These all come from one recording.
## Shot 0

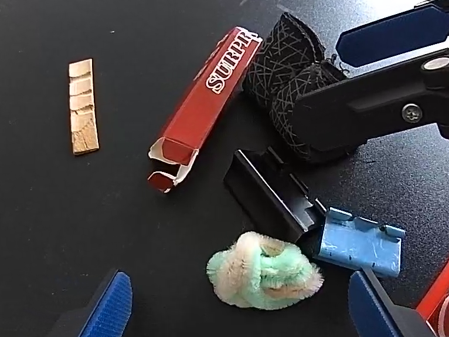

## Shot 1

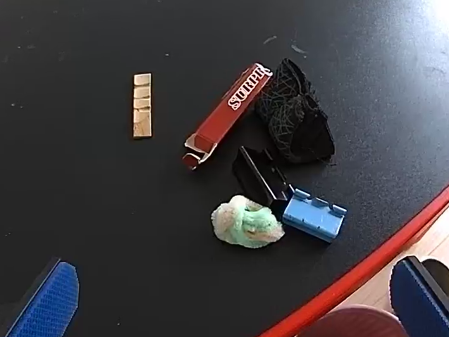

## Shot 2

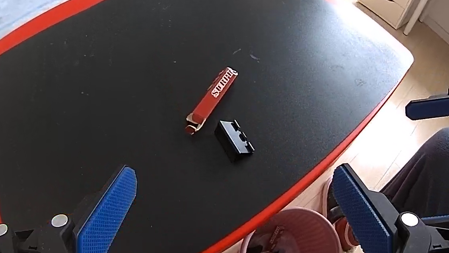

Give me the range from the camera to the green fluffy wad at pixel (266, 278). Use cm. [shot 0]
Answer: 11.5
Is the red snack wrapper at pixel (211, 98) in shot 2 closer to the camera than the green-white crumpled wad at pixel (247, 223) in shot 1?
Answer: no
